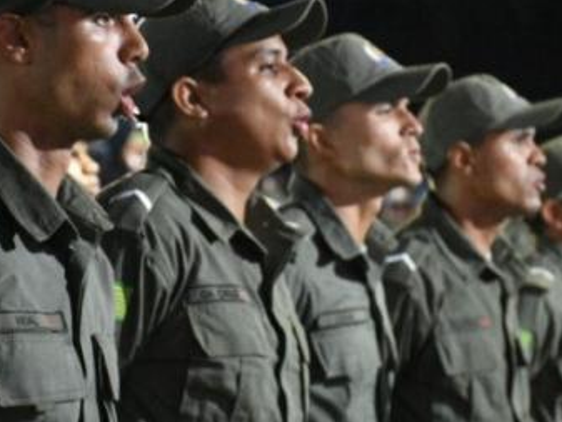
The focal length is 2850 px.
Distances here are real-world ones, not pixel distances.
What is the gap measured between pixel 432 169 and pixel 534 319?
1.77 ft

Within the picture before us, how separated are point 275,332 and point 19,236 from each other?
59.7 inches

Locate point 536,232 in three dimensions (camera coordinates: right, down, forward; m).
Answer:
(0.89, 0.08, 9.94)

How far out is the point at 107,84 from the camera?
4361 millimetres

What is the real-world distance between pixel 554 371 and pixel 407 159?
136 centimetres

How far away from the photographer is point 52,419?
3986mm

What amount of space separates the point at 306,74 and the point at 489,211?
1071mm

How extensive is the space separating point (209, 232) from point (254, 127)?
18.9 inches

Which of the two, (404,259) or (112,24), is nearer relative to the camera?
(112,24)

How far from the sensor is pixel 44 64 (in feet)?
14.1

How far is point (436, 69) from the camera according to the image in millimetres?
7335

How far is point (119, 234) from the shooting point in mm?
5300

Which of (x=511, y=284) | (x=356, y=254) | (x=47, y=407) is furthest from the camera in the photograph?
(x=511, y=284)

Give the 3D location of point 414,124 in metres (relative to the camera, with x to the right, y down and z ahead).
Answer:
(0.35, -0.23, 7.47)

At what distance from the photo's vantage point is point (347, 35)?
7446 mm

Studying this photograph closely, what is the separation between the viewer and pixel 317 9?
19.8ft

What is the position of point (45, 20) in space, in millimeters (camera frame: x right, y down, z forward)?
(-356, -287, 4329)

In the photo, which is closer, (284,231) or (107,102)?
(107,102)

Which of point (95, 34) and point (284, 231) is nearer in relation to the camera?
point (95, 34)

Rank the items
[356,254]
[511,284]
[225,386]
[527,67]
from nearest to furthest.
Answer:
[225,386] < [356,254] < [511,284] < [527,67]

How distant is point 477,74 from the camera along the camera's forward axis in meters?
9.06

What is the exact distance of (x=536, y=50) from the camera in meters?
10.2

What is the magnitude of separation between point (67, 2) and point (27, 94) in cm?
16
